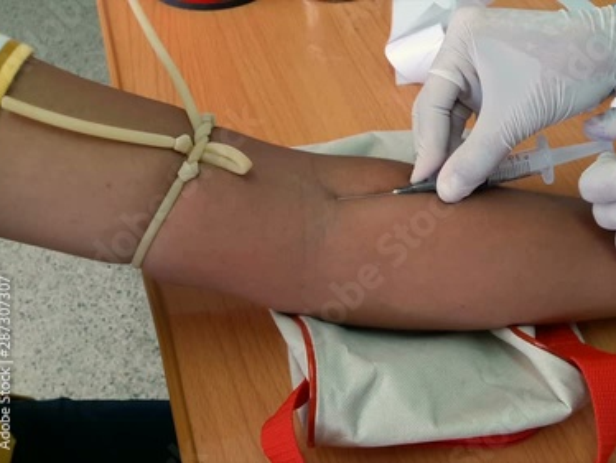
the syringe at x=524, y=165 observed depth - 26.3 inches
